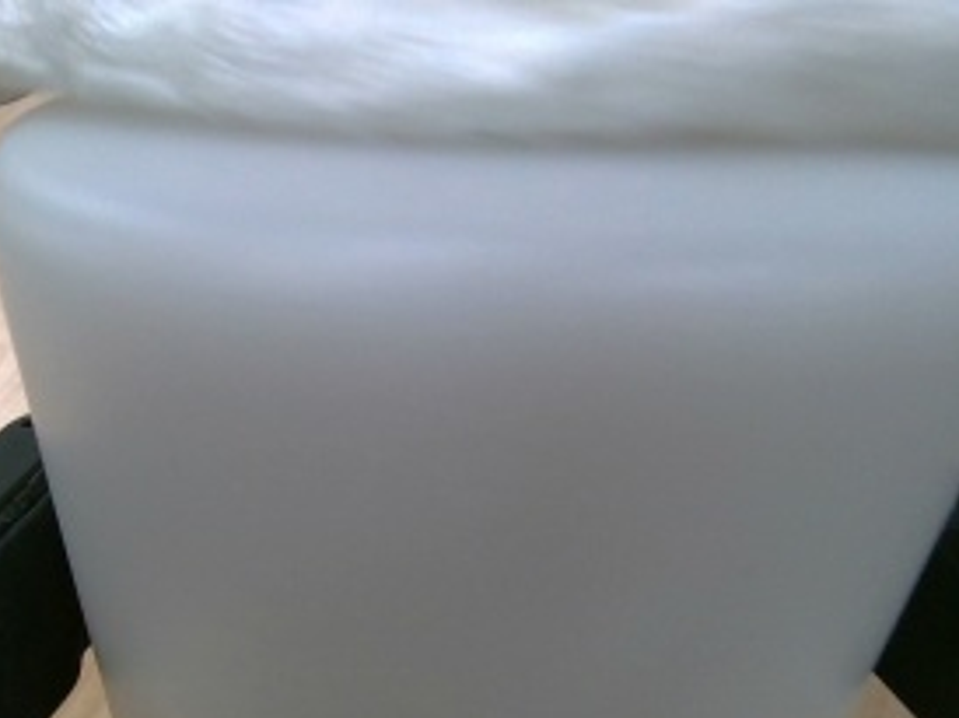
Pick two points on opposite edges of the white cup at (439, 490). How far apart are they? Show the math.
True size ≈ 7.4 cm
Endpoints: (49, 469), (940, 519)
Size in the image = √((940 − 49)² + (519 − 469)²) = 892 px
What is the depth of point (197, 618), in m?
0.06
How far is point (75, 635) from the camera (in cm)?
8.4
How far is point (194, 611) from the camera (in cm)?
6.1
